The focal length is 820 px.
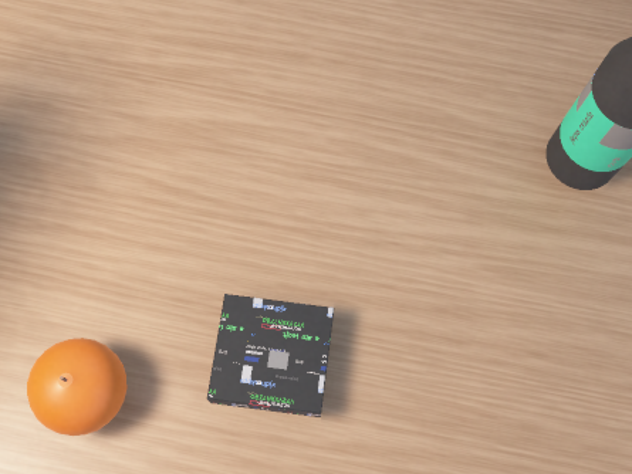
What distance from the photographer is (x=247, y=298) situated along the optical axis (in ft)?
1.998

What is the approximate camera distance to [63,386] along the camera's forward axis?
0.554 meters

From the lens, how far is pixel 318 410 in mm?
585

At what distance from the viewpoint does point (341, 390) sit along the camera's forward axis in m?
0.618

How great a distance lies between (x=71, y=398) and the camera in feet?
1.816

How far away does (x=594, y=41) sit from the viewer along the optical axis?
71.4 cm

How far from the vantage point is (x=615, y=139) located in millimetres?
580

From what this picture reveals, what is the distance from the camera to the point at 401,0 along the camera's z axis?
0.724 metres

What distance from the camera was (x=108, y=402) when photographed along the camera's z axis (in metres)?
0.566
